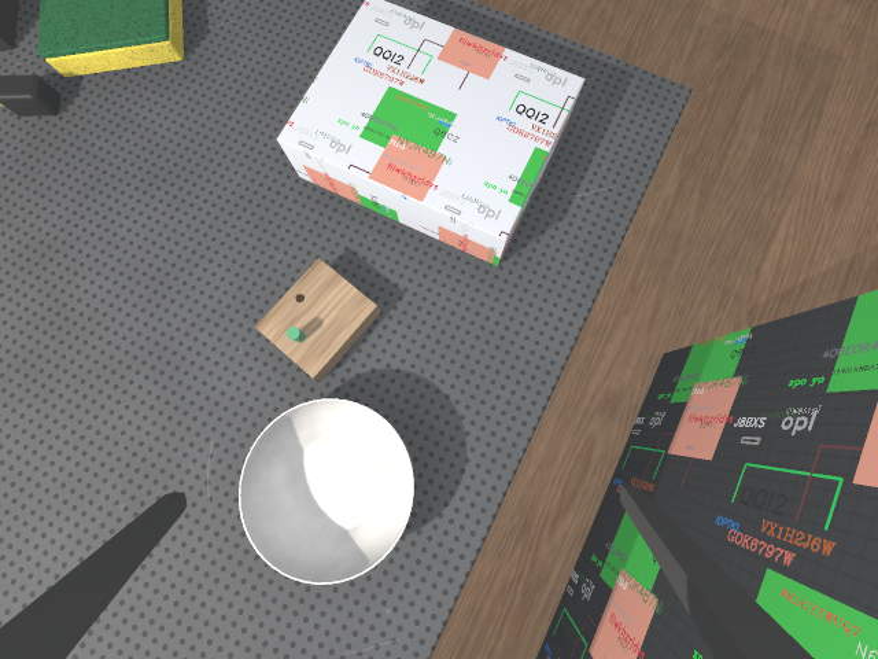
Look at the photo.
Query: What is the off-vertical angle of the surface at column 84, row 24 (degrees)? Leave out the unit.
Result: 90
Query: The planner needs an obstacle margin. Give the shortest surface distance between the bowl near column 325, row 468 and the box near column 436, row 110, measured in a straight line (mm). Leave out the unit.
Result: 148
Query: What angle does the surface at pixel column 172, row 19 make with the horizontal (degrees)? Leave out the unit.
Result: 88
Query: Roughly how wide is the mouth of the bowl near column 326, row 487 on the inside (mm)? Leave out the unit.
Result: 116
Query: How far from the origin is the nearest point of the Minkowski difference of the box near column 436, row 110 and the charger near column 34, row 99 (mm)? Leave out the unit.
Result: 238
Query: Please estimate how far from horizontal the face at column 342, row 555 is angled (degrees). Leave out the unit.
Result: 46
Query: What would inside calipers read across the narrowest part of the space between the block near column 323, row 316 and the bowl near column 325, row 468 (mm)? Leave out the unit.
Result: 19
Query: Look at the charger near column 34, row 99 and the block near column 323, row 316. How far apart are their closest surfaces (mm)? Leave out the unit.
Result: 293
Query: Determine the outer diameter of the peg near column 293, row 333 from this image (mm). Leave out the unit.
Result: 10
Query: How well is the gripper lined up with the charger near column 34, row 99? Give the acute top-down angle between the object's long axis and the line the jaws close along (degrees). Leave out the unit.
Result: 0
